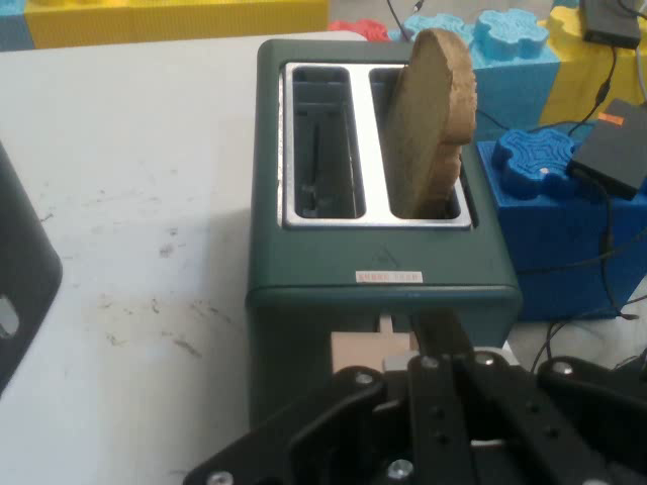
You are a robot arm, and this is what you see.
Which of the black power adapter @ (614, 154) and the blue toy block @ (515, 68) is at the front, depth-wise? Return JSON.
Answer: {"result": "black power adapter"}
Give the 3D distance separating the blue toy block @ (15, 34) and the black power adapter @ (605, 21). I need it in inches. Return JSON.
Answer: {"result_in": 40.0}
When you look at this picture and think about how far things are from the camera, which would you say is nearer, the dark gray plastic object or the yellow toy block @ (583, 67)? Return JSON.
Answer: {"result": "dark gray plastic object"}
